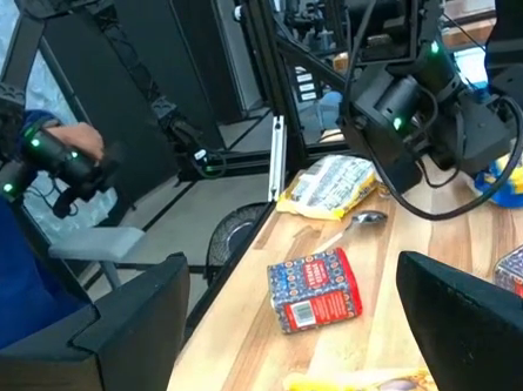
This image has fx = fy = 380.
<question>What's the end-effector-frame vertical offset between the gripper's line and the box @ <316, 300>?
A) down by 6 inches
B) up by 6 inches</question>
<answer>A</answer>
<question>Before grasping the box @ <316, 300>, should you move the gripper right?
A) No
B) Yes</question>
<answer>B</answer>
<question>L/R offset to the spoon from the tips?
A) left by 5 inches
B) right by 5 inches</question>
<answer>B</answer>
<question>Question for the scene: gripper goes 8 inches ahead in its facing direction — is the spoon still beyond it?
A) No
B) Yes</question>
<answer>B</answer>
